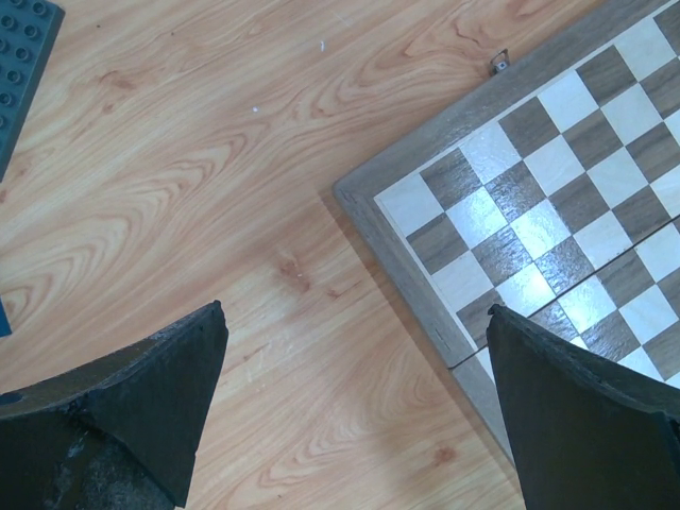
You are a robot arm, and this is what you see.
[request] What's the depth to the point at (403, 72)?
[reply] 31.9 cm
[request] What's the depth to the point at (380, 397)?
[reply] 32.5 cm
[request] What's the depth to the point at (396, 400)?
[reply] 32.5 cm
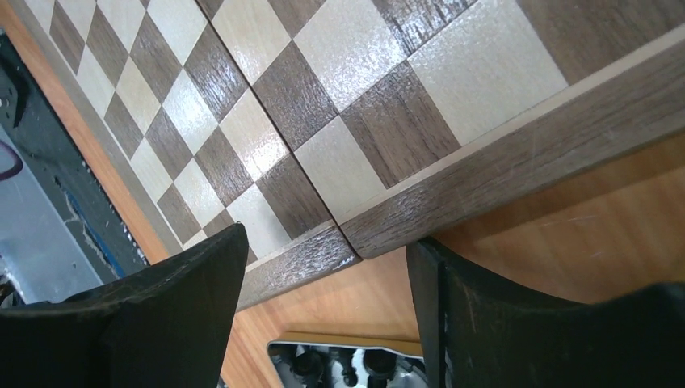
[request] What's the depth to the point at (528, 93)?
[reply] 8.9 cm
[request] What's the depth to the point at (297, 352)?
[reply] 20.9 cm
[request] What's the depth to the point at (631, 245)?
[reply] 10.8 cm
